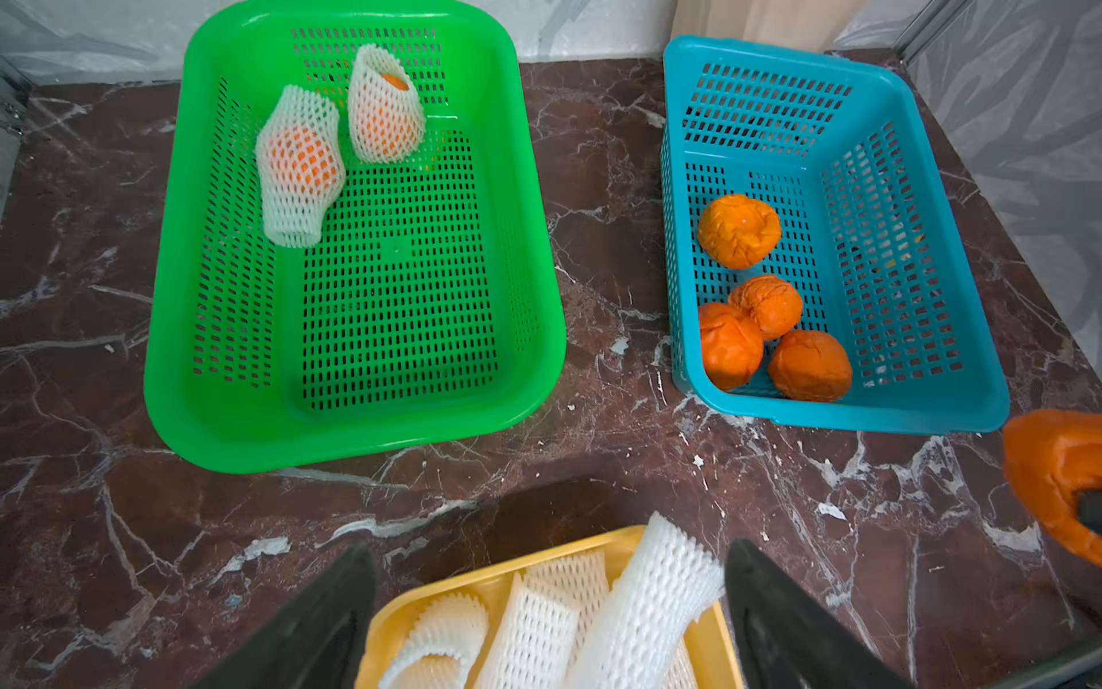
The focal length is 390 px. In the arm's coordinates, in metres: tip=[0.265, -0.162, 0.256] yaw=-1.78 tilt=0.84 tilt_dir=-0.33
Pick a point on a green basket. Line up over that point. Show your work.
Green basket: at (388, 338)
Going straight down, the gripper lands at: (508, 518)
Error right in the picture ≈ -0.115 m
Error up in the picture ≈ 0.142 m
Picture right, in the arm's axes = (cos(yaw), sin(yaw)) = (cos(-1.78), sin(-1.78)) = (-0.208, -0.978)
Picture up, in the arm's axes = (-sin(yaw), cos(yaw)) = (0.978, -0.208)
Move = error right · picture right + error up · picture up = -0.115 · (-0.208, -0.978) + 0.142 · (0.978, -0.208) = (0.163, 0.083) m
Target = tip + move = (0.265, -0.162) + (0.163, 0.083) = (0.428, -0.079) m
Length of the move = √(0.163² + 0.083²) = 0.183 m
Lined up already (within 0.02 m)? 0.183 ≥ 0.02, so no
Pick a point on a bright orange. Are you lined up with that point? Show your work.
Bright orange: at (740, 223)
Going straight down, the gripper lands at: (508, 518)
Error right in the picture ≈ 0.219 m
Error up in the picture ≈ 0.253 m
Picture right, in the arm's axes = (cos(yaw), sin(yaw)) = (cos(-1.78), sin(-1.78)) = (-0.208, -0.978)
Picture up, in the arm's axes = (-sin(yaw), cos(yaw)) = (0.978, -0.208)
Move = error right · picture right + error up · picture up = 0.219 · (-0.208, -0.978) + 0.253 · (0.978, -0.208) = (0.202, -0.267) m
Target = tip + move = (0.265, -0.162) + (0.202, -0.267) = (0.467, -0.429) m
Length of the move = √(0.202² + (-0.267)²) = 0.335 m
Lined up (within 0.02 m)? 0.335 ≥ 0.02, so no
